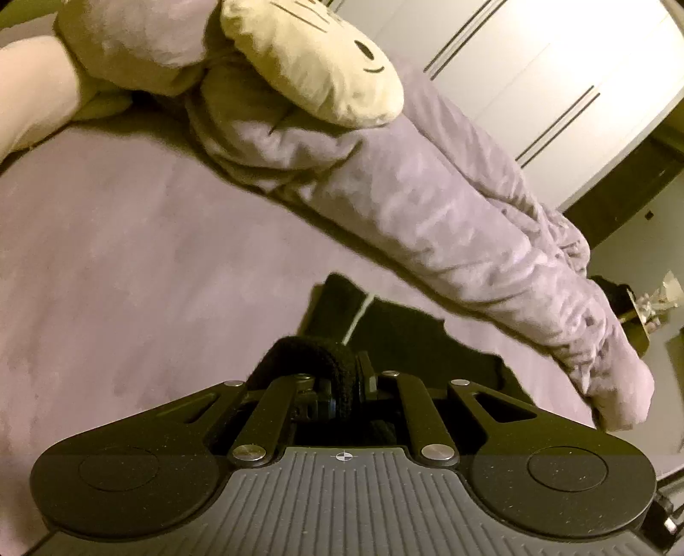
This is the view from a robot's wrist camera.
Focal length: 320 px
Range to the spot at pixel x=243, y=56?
0.308 metres
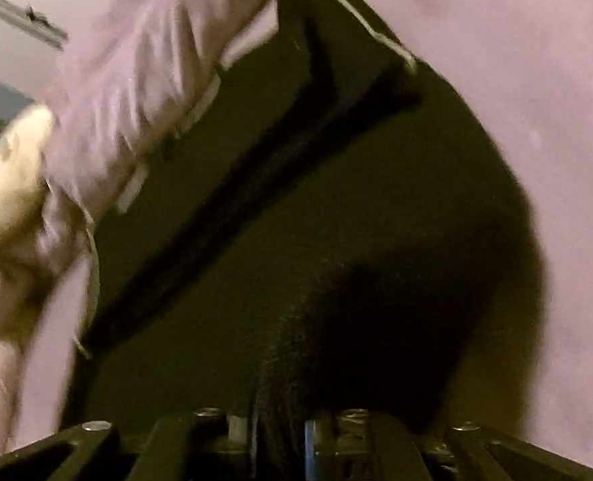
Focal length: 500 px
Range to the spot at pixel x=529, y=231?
0.223 metres
